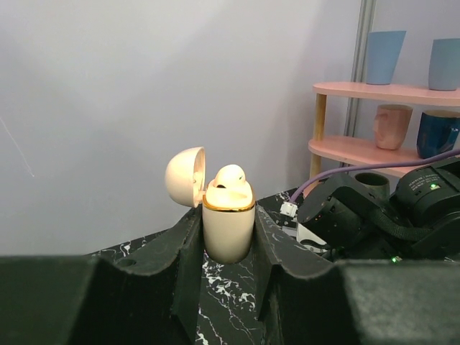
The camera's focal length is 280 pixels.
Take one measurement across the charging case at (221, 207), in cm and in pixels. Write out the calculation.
Real size ≈ 5.2 cm
Opposite edges: (184, 150), (249, 248)
Size in the image = √((249 − 184)² + (248 − 150)²) = 118 px
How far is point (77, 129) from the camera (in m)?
0.594
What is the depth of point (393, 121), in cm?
71.9
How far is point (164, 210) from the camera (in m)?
0.773
